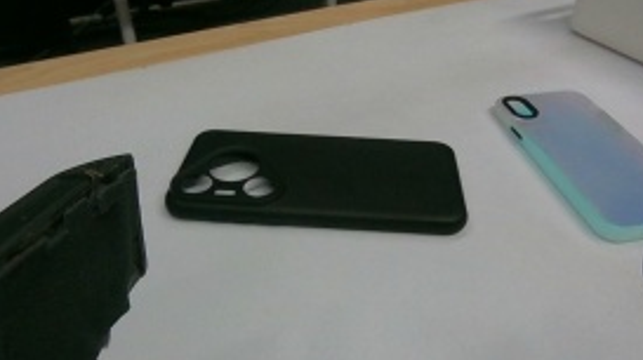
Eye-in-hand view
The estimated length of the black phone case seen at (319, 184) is 16 centimeters.
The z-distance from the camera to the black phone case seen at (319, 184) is 29 centimeters.
